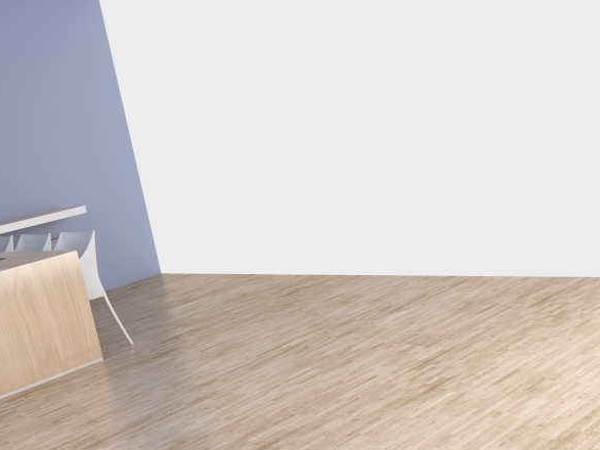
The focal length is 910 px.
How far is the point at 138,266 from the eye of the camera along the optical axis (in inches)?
342

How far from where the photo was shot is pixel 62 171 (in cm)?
821

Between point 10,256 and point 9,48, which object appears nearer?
point 10,256

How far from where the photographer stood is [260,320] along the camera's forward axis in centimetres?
601

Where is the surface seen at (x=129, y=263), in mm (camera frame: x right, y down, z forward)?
(-1603, 366, 8618)

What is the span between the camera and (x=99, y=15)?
8522 millimetres

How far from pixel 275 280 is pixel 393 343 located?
8.43 ft

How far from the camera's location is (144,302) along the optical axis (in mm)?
7491

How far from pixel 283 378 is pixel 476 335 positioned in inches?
40.6

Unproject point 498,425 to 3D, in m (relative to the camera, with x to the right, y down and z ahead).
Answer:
(0.76, 0.77, 3.43)

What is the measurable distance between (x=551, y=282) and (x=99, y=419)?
2783 millimetres

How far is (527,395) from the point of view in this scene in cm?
369

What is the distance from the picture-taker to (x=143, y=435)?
164 inches

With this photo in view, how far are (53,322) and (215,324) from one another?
1102mm

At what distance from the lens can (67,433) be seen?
4.41 m

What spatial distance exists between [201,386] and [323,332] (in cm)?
92

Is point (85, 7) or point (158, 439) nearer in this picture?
point (158, 439)

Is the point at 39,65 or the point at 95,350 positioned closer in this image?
the point at 95,350

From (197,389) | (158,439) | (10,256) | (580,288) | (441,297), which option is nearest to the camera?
(158,439)

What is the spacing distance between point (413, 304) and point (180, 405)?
5.83 ft

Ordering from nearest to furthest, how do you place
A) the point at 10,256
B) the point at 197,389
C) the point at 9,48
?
the point at 197,389, the point at 10,256, the point at 9,48

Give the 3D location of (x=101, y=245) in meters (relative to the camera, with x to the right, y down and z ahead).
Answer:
(-1.82, 0.20, 8.43)

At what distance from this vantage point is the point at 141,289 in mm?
8117
